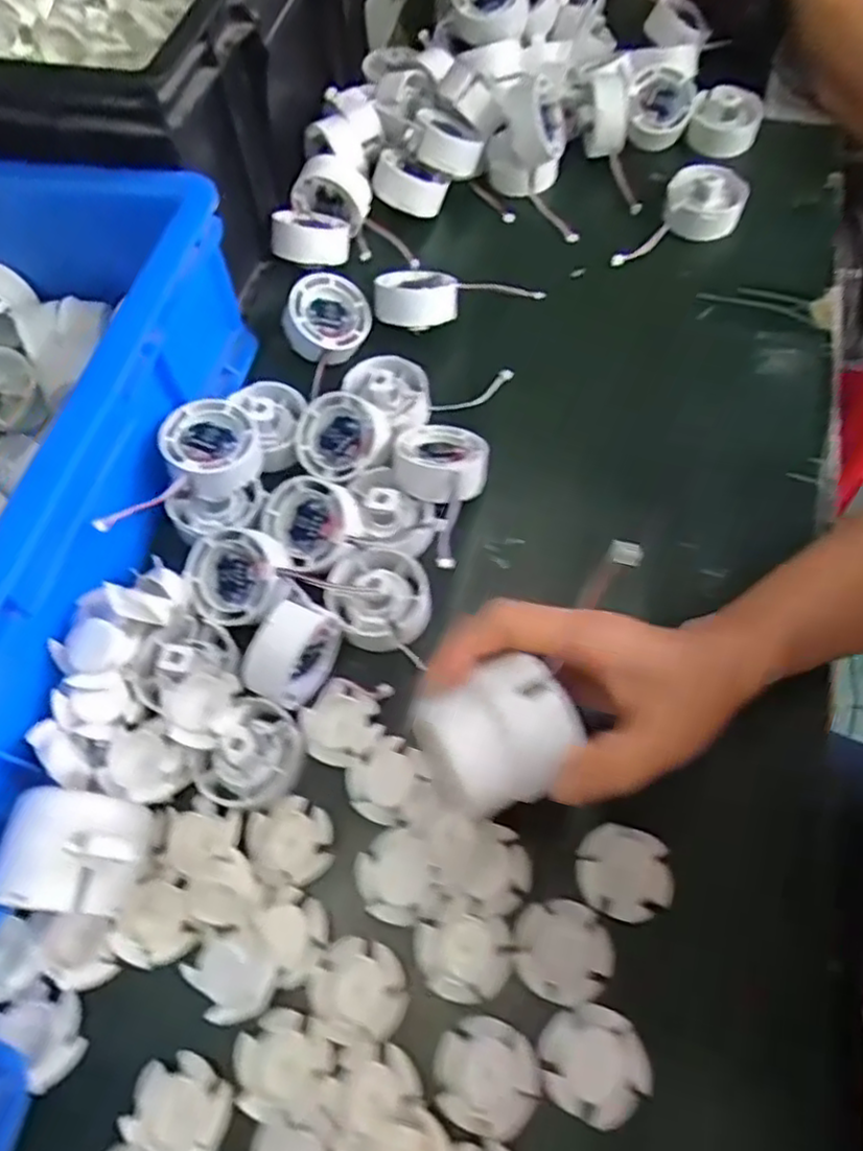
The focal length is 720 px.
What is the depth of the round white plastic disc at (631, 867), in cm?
33.4
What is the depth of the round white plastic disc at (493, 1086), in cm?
30.5
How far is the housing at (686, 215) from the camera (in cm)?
53.8
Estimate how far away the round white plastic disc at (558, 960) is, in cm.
32.3
